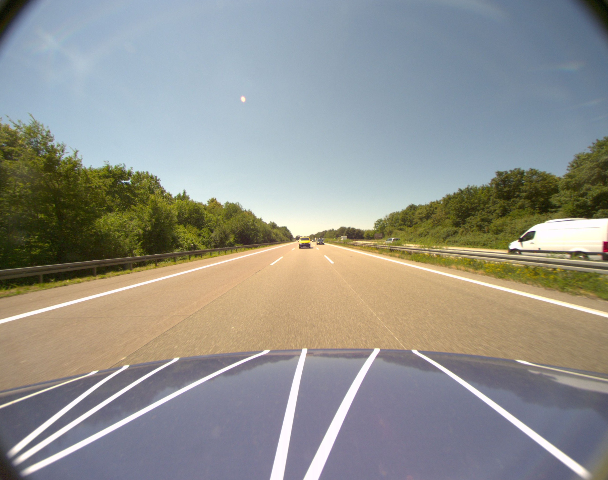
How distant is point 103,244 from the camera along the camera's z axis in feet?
46.6

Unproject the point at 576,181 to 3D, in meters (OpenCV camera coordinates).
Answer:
(32.85, -7.31, 25.81)

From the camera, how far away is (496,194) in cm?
4038

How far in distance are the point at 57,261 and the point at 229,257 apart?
1080 cm

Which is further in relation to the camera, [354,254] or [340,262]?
[354,254]

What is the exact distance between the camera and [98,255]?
1413cm

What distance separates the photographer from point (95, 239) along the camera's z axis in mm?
13451

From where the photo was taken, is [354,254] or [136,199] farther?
[136,199]

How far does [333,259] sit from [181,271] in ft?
33.1

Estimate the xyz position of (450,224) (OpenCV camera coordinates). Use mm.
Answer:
(33066, -4136, 48729)

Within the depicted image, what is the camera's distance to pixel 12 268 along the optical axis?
9921mm

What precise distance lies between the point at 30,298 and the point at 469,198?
58.7 meters

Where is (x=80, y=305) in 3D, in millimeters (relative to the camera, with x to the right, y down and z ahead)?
(-6323, 1791, 6006)

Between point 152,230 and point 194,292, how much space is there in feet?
50.1

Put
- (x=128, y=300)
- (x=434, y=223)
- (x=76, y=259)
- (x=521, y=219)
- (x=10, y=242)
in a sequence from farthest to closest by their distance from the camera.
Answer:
(x=434, y=223), (x=521, y=219), (x=76, y=259), (x=10, y=242), (x=128, y=300)

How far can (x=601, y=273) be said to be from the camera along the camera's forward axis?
5635 mm

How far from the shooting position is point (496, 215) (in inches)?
1477

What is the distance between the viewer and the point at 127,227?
59.0 ft

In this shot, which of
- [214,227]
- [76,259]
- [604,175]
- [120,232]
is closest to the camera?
[76,259]

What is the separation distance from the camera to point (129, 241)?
1605cm

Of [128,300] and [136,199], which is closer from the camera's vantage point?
[128,300]

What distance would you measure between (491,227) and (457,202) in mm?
12235

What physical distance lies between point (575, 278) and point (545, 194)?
44366mm
